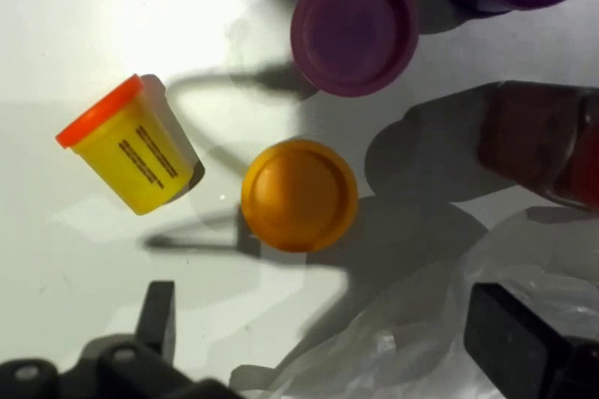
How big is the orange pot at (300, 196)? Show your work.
True size ≈ 5.1 cm
Edges: (241, 195), (357, 195)
Size in pixels = 357 - 241 = 116 px
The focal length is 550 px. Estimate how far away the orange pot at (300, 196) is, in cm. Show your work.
Distance from the camera = focal length * true size / size in pixels = 550 * 5.1 / 116 = 24.2 cm
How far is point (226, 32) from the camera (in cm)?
27.5
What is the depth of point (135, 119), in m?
0.254
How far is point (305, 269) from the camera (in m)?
0.309
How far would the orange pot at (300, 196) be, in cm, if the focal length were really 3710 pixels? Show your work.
Distance from the camera = focal length * true size / size in pixels = 3710 * 5.1 / 116 = 163.1 cm
